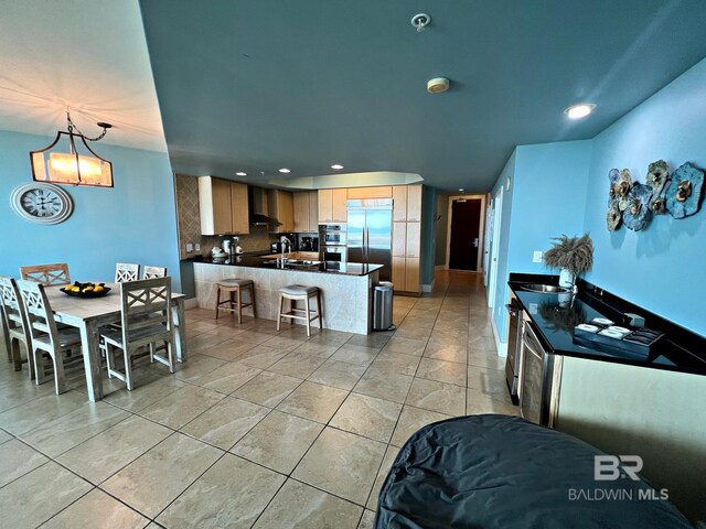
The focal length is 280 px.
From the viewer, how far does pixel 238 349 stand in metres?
3.37

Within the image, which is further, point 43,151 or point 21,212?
point 21,212

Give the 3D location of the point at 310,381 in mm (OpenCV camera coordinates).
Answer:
(-402, 1111, 2686)

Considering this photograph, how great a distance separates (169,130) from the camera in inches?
105

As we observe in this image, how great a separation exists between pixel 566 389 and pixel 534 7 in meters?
1.64

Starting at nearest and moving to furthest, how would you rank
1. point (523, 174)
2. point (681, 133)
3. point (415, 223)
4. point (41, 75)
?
point (681, 133)
point (41, 75)
point (523, 174)
point (415, 223)

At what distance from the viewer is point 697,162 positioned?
1441mm

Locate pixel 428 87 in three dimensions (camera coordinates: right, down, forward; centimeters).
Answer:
(45, -106, 169)

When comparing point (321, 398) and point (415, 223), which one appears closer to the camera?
point (321, 398)

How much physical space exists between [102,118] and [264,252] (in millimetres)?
3874

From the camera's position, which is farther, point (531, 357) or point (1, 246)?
point (1, 246)

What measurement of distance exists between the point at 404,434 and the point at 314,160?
3230 millimetres

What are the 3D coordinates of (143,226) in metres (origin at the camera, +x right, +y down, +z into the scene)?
(-3.28, -0.60, 4.45)

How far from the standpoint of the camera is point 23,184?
346 centimetres

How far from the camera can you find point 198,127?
2.56 m

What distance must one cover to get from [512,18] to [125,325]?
3.33 metres

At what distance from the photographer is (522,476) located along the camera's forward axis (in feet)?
2.94

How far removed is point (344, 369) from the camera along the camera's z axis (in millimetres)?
2922

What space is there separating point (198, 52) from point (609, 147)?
120 inches

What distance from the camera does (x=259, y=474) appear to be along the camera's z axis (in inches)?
66.2

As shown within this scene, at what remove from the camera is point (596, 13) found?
43.9 inches

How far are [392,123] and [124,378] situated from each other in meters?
3.26

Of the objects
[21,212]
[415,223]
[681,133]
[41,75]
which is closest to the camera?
[681,133]
